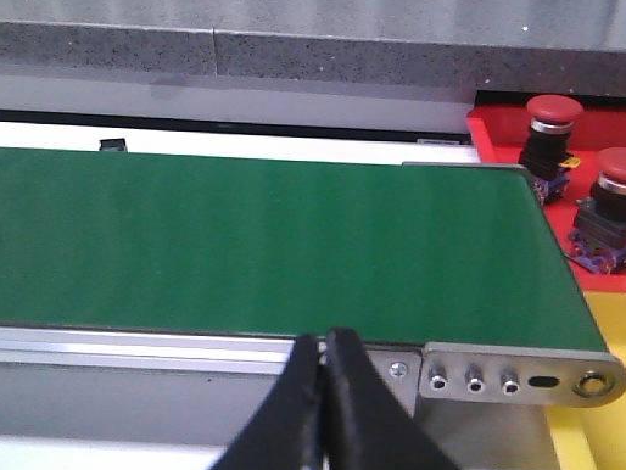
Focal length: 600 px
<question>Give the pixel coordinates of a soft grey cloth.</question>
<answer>No soft grey cloth in view, so I can't say.</answer>
<question>how far away is the red tray from the camera in this shot
Reply in plain English.</question>
<answer>I'd estimate 52.2 cm.</answer>
<question>Estimate the true distance between the spot at <620, 224> and the spot at <233, 210>. Reply in plain English.</question>
<answer>Straight line: 23.0 cm.</answer>
